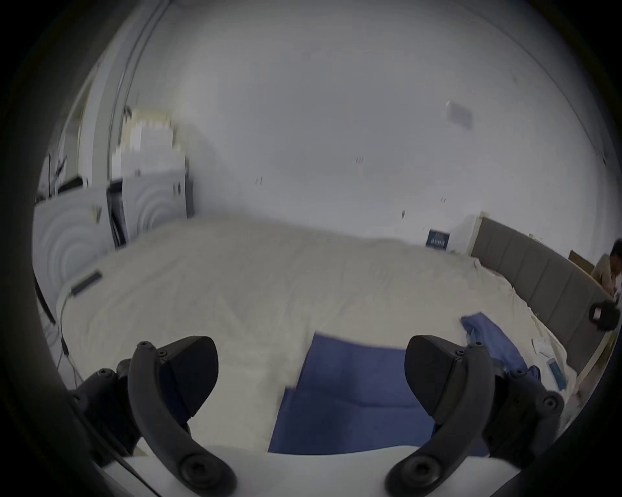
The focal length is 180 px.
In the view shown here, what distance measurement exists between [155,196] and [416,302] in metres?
1.46

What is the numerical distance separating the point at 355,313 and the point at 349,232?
786 mm

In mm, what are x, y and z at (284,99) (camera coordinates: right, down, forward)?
(-176, -970, 921)

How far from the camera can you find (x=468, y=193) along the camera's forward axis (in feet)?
3.02

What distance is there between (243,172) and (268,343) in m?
1.15

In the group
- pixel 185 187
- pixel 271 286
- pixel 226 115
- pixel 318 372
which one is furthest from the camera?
pixel 185 187

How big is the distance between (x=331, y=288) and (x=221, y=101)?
1.48 metres

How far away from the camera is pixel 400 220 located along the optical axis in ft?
3.59

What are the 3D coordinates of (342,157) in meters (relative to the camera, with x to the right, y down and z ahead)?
(0.189, -0.560, 1.019)

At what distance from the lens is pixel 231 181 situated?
1.19 metres

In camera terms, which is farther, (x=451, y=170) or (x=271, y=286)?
(x=451, y=170)

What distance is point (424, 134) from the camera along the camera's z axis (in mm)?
860

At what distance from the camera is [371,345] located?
36.5cm

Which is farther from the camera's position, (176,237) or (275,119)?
(275,119)

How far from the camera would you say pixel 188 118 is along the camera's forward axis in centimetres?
103.1

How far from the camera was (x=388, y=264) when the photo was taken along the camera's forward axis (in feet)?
2.47

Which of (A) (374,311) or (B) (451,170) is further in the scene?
(B) (451,170)

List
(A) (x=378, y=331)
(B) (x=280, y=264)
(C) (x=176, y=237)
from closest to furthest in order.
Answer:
(A) (x=378, y=331), (B) (x=280, y=264), (C) (x=176, y=237)

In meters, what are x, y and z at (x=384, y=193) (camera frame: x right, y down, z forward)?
(0.456, -0.349, 1.055)

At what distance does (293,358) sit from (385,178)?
3.527 ft

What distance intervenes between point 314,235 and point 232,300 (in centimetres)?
63.3

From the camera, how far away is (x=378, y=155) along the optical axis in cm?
97.6

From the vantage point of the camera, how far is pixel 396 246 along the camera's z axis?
97.7cm
